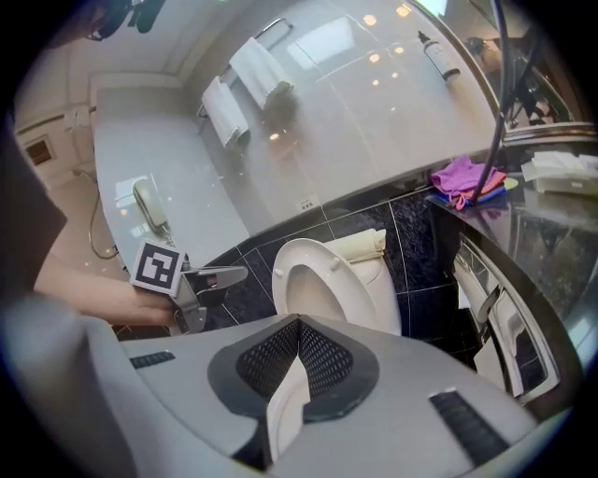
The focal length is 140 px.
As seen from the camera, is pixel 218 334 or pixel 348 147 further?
pixel 348 147

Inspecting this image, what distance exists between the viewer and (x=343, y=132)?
1.235ft

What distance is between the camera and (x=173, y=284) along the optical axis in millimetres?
151

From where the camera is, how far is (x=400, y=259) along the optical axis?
1.562ft

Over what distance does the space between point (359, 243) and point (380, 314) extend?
0.747ft

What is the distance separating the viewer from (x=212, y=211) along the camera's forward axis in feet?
2.074

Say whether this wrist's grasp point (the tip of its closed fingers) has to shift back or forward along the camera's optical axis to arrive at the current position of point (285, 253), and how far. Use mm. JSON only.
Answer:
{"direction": "forward", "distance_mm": 343}

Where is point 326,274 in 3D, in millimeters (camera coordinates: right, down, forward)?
(68, 81, 359)

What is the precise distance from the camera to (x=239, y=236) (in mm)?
733

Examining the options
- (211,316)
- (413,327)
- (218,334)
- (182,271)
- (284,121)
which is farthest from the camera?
(413,327)

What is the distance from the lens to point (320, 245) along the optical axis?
379 millimetres

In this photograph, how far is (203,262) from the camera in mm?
546

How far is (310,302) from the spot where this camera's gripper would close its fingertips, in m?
0.382

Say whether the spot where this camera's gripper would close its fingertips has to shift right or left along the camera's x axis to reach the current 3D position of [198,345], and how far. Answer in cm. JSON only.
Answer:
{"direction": "left", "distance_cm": 4.2}

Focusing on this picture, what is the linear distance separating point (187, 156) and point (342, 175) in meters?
0.772

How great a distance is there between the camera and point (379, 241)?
41.6 cm

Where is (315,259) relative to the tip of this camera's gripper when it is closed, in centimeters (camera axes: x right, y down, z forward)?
(4.9, -0.7, 29.3)

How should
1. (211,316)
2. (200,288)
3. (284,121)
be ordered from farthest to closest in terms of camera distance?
(211,316)
(284,121)
(200,288)

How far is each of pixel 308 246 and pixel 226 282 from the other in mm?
242

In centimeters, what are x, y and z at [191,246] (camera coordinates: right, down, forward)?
(-46.8, 1.7, 51.8)

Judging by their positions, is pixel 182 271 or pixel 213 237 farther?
pixel 213 237

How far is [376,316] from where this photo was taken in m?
0.341

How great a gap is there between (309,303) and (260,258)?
458mm

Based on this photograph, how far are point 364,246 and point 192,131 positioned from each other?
1.081 metres

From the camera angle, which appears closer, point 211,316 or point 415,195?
point 415,195

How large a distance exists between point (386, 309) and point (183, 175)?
1.008m

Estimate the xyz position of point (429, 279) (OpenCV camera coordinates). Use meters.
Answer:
(0.524, 0.149, 0.448)
